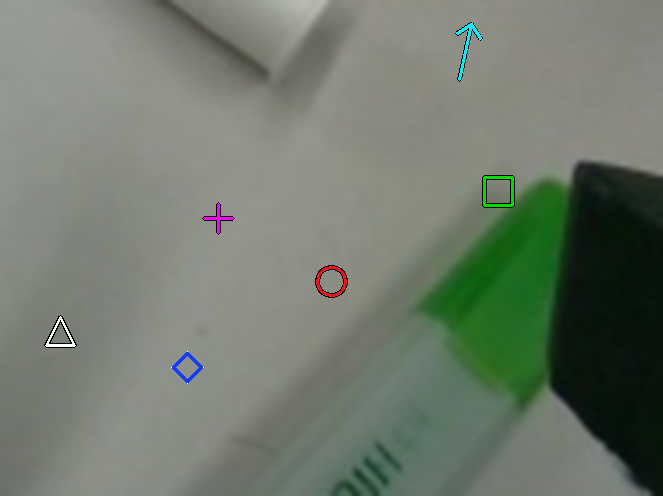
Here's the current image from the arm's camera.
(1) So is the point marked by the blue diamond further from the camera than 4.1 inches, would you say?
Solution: yes
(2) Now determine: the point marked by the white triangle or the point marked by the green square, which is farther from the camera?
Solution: the point marked by the green square
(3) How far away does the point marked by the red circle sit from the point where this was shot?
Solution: 7.3 inches
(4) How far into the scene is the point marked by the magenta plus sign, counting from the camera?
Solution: 7.2 inches
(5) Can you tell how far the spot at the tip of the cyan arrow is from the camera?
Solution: 8.5 inches
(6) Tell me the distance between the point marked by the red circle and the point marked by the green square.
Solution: 1.6 inches
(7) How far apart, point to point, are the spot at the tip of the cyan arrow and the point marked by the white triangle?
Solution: 4.3 inches
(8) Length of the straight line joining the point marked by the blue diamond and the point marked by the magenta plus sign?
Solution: 1.1 inches
